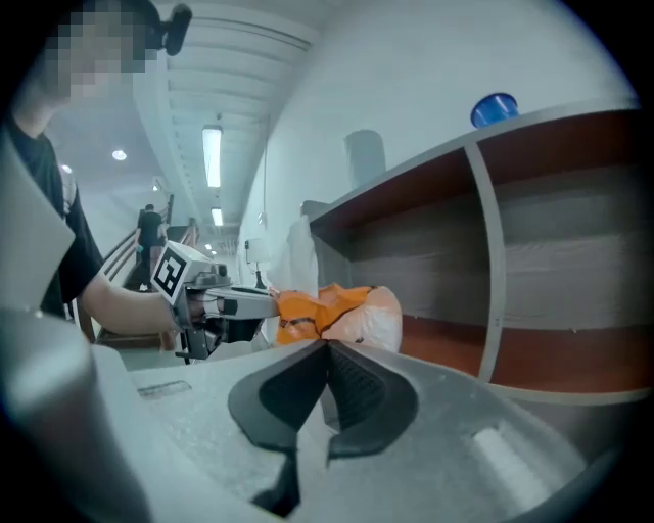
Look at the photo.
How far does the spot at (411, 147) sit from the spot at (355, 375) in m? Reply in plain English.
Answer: The distance is about 0.367 meters.
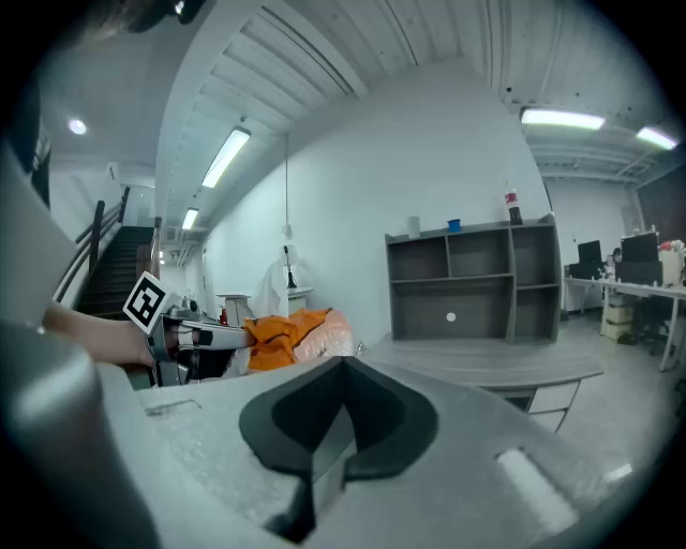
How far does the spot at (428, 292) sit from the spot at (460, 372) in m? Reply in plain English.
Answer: The distance is about 0.478 meters.
